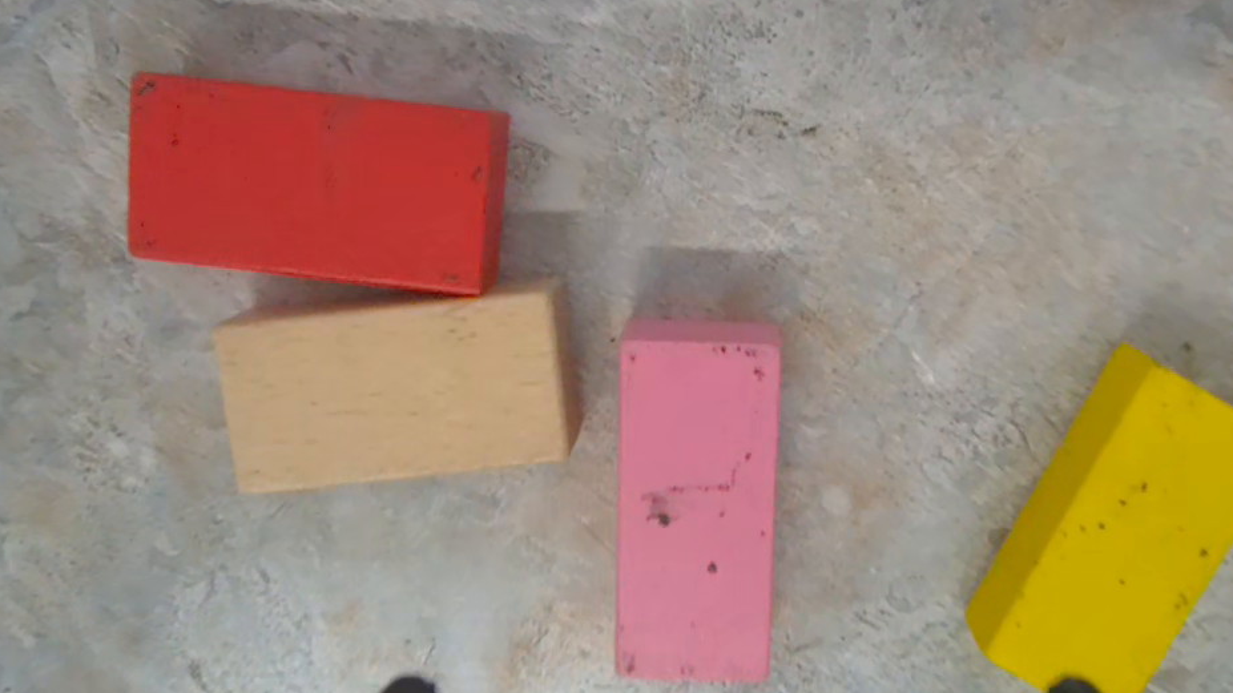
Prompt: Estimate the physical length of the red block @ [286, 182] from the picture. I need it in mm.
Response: 63

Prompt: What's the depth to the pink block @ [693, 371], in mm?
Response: 160

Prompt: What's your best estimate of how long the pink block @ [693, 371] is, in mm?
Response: 63

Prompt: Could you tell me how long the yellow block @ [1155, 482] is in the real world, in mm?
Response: 61

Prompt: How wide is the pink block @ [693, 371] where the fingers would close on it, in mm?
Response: 28

